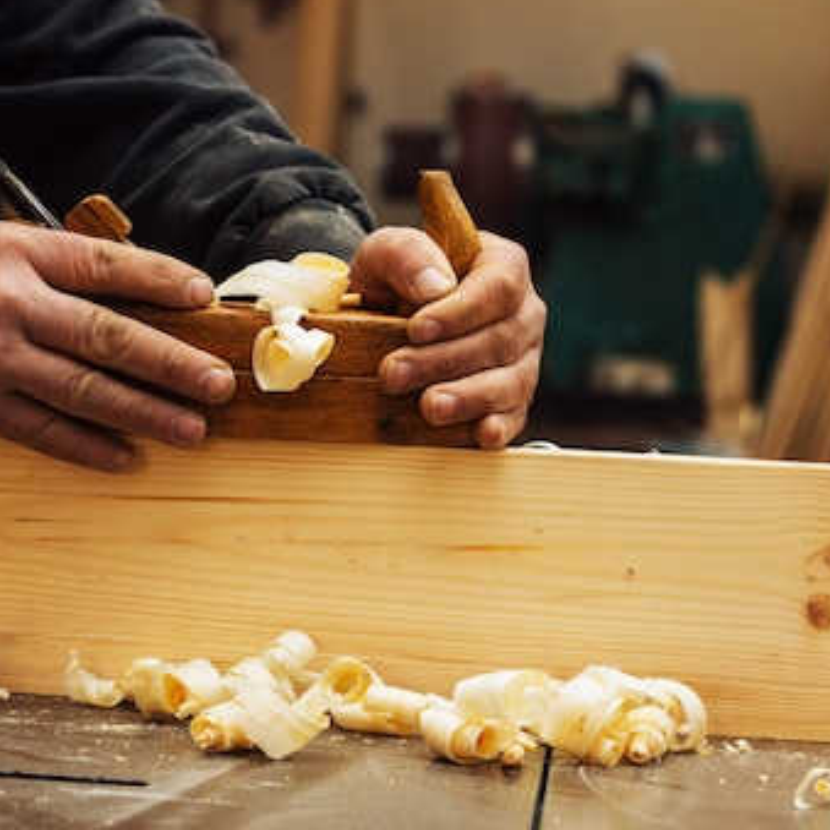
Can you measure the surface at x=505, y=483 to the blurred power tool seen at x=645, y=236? roughly 172 cm
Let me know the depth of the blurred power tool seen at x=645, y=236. roughly 267 cm
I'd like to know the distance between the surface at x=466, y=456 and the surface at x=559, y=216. roughly 169 cm
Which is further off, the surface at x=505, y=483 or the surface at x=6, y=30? the surface at x=6, y=30
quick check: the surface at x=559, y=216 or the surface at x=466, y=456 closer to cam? the surface at x=466, y=456
